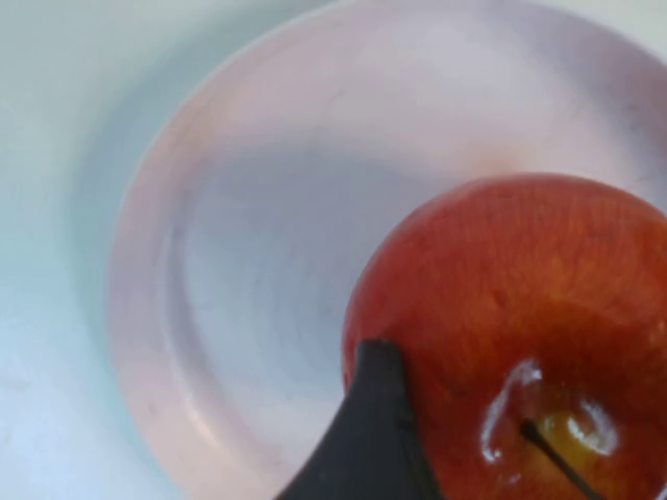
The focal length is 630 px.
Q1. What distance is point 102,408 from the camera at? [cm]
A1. ~24.3 centimeters

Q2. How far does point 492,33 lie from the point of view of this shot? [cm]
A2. ~16.9 centimeters

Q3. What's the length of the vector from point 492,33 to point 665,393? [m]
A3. ~0.104 meters

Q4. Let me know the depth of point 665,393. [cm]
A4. ~10.8 centimeters

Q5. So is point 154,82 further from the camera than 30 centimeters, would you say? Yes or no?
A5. no

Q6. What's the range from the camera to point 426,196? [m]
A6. ~0.190 meters

